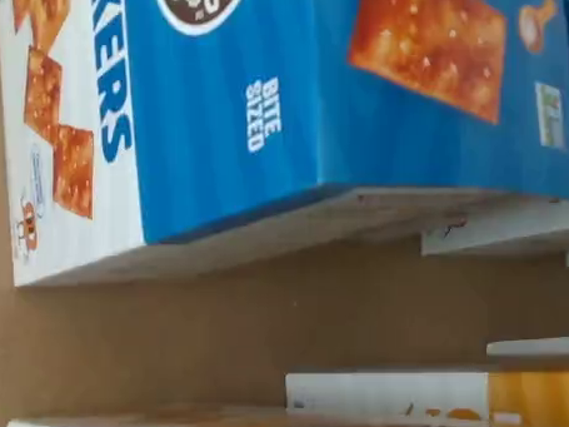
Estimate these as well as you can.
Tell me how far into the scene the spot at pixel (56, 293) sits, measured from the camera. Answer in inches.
About 12.2 inches.
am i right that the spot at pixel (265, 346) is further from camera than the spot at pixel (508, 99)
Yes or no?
Yes.
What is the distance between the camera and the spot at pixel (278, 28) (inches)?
About 5.6 inches.
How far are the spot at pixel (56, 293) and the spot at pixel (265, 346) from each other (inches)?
About 4.0 inches.
